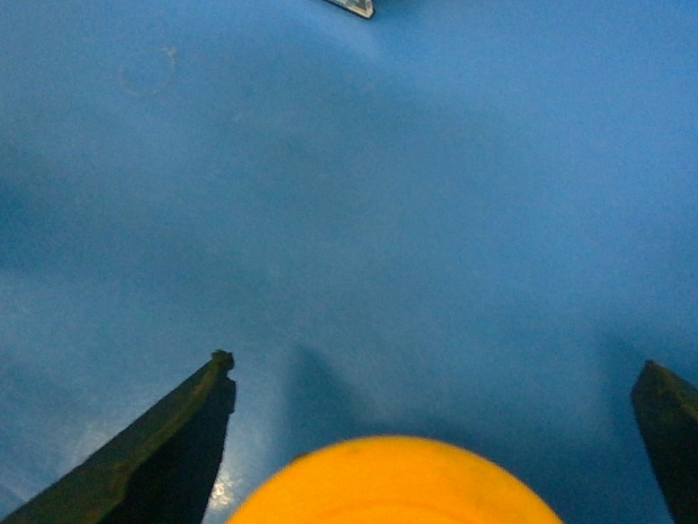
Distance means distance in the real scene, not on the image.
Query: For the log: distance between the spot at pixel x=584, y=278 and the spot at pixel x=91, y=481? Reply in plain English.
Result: A string stretched from the spot at pixel x=584, y=278 to the spot at pixel x=91, y=481 would measure 100 mm.
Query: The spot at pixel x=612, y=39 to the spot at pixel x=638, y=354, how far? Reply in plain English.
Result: Straight-line distance, the spot at pixel x=612, y=39 to the spot at pixel x=638, y=354: 80 mm.
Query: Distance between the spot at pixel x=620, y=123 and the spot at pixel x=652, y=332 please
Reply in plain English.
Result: The segment joining the spot at pixel x=620, y=123 and the spot at pixel x=652, y=332 has a length of 51 mm.
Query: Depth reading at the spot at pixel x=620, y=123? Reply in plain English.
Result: The estimated depth of the spot at pixel x=620, y=123 from the camera is 124 mm.
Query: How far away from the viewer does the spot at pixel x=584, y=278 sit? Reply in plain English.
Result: The estimated depth of the spot at pixel x=584, y=278 from the camera is 115 mm.
